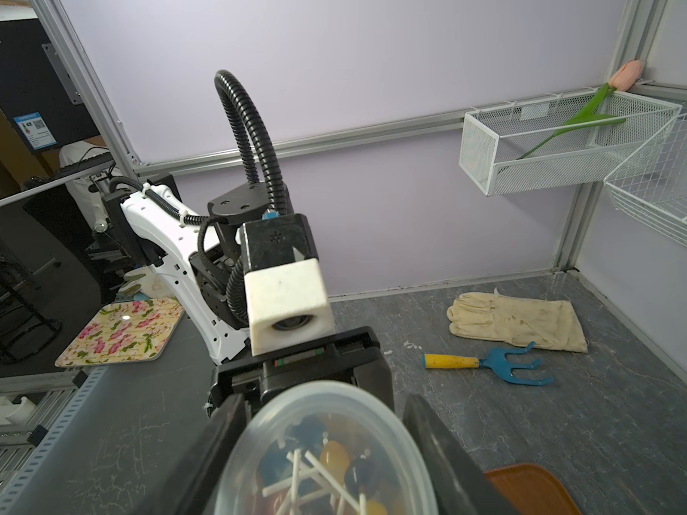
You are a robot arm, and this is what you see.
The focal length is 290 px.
How far off is pixel (353, 302) from whoever took this picture?

772 mm.

In this photo, does pixel (132, 475) lie less than 1000 mm from the point the shot was taken from? Yes or no?

Yes.

Pixel (315, 195): less than 450 mm from camera? Yes or no?

No.

is pixel (478, 180) closer than 300 mm to the camera
Yes or no?

No.

Say the depth of pixel (613, 333).

618 mm.

How far away does pixel (535, 167) sit from the point where this was shot?

512 mm.

Pixel (258, 34) — depth?

512 mm.

